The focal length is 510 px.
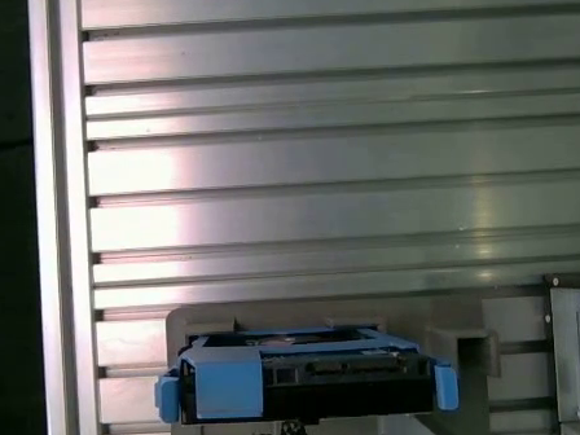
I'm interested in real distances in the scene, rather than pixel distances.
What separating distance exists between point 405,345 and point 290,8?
0.840 ft

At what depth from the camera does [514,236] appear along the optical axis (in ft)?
1.227

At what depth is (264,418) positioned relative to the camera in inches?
7.71

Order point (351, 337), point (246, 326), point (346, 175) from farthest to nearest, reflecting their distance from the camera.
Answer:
point (346, 175)
point (246, 326)
point (351, 337)

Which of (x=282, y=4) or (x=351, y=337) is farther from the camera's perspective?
(x=282, y=4)

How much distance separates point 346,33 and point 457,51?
0.080m

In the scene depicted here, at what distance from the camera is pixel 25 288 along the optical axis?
1.105 meters

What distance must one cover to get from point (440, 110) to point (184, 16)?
0.194 m

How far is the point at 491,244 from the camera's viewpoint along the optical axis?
372mm

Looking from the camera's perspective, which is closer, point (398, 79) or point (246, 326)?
point (246, 326)

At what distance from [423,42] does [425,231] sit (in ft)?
0.441

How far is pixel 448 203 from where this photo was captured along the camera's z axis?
1.221 ft

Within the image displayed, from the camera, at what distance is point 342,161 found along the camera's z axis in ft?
1.209

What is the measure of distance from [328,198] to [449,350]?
12.7 centimetres

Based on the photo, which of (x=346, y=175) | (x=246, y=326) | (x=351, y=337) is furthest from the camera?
(x=346, y=175)

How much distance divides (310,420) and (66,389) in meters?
0.217

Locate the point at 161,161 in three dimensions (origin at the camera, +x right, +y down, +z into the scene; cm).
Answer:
(-9.1, -4.0, 35.8)

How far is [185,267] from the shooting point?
0.352m

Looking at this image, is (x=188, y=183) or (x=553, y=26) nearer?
(x=188, y=183)

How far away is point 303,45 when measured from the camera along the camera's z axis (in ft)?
1.228

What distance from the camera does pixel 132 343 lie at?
0.343m

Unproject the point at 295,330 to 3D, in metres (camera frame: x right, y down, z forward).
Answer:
(0.004, 0.075, 0.338)

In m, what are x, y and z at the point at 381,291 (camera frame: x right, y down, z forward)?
(0.063, 0.052, 0.362)
